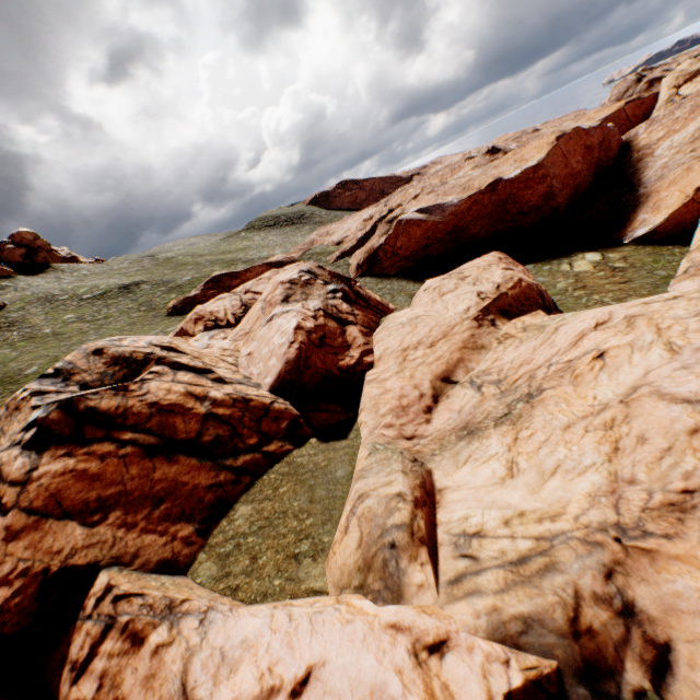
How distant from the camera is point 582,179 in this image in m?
42.2

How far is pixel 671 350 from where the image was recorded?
1093 cm

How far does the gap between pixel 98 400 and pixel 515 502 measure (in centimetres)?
1714

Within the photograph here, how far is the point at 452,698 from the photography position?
7.24 metres

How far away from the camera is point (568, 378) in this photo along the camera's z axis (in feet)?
44.1

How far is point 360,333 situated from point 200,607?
16.2 metres

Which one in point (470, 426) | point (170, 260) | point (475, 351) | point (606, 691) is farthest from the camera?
point (170, 260)

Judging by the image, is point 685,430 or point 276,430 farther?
point 276,430

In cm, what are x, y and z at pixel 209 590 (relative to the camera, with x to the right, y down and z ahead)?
(-503, 859, 1252)

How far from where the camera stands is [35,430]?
14211 millimetres

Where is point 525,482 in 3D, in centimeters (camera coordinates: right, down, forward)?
(583, 441, 1162)

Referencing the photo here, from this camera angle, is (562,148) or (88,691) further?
(562,148)

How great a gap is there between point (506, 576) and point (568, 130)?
47400 mm

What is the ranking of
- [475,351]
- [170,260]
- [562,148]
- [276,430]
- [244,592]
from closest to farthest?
[244,592], [276,430], [475,351], [562,148], [170,260]

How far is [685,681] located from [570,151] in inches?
1820

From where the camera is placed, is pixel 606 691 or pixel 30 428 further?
pixel 30 428

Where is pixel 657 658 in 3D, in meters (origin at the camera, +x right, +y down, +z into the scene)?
(6.56, 6.58, 7.46)

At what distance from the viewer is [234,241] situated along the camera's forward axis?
2729 inches

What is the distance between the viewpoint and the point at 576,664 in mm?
7426

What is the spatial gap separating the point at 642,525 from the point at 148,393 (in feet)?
62.1

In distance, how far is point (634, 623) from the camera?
26.0ft

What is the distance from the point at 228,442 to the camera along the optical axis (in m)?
16.7

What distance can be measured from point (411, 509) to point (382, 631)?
347cm
